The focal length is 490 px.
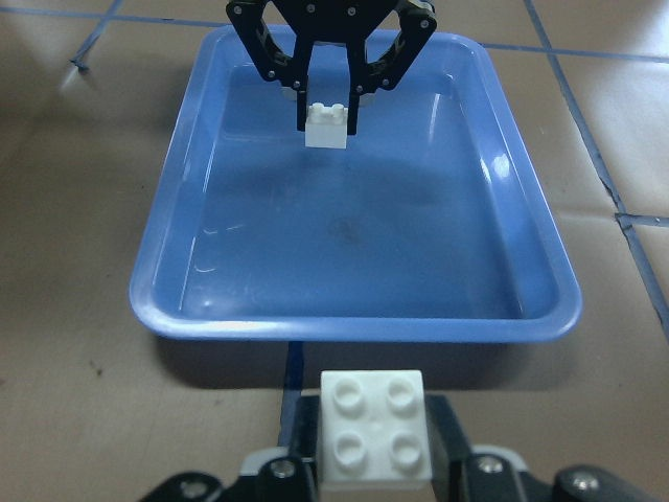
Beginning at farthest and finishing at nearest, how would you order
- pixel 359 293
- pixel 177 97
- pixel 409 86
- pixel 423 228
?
pixel 409 86 → pixel 177 97 → pixel 423 228 → pixel 359 293

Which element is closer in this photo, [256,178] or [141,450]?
[141,450]

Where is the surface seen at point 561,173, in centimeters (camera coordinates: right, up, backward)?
(18.6, 6.5, -40.2)

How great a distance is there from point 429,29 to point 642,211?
22.3 cm

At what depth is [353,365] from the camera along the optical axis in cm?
28.2

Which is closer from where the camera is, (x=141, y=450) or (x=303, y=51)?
(x=141, y=450)

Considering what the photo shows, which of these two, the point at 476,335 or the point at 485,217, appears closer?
the point at 476,335

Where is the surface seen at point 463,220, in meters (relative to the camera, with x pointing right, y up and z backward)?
(0.094, 0.023, -0.361)

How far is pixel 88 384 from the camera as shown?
267mm

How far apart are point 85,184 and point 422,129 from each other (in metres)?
0.278

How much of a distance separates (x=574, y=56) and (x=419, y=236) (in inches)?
12.97

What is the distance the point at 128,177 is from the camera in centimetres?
37.2

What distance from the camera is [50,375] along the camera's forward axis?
26.9 cm

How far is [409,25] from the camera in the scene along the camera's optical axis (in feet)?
1.004

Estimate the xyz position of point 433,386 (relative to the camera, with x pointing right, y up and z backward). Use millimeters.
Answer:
(55, -77, -277)

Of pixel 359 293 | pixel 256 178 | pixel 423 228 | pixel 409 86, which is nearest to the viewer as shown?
pixel 359 293

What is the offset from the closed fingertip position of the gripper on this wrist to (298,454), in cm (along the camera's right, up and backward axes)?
(-2.1, 0.7, 3.9)

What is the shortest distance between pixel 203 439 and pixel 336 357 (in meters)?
0.084

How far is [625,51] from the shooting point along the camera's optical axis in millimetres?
536

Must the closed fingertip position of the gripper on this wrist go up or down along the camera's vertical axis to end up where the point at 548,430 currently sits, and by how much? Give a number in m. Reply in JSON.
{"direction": "down", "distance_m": 0.040}

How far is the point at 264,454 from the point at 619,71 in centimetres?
55.3

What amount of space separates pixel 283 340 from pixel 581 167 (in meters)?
0.300

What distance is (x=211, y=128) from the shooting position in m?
0.401

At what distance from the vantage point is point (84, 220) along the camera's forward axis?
0.342 meters

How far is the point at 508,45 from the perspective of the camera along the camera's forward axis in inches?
20.82

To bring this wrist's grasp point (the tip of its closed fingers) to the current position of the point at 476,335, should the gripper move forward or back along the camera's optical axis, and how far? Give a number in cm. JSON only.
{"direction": "forward", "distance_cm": 10.7}

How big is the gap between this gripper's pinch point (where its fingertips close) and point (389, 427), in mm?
17
